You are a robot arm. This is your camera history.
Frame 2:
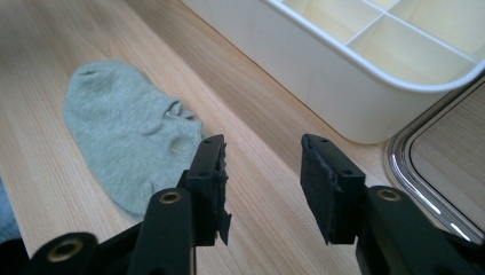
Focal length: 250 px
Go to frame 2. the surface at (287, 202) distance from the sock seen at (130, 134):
132 mm
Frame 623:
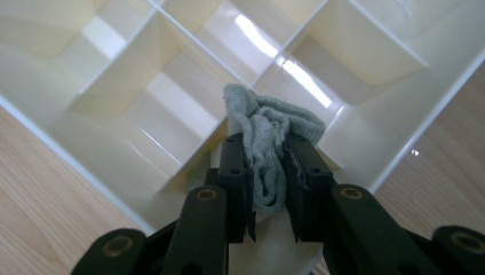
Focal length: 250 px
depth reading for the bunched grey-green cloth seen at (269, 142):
95 mm
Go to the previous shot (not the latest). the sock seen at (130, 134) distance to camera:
198 mm
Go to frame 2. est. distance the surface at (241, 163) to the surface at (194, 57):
111 mm
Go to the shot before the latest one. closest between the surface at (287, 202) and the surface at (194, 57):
the surface at (287, 202)
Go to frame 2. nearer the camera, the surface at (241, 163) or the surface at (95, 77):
the surface at (241, 163)
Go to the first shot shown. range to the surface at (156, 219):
60 mm
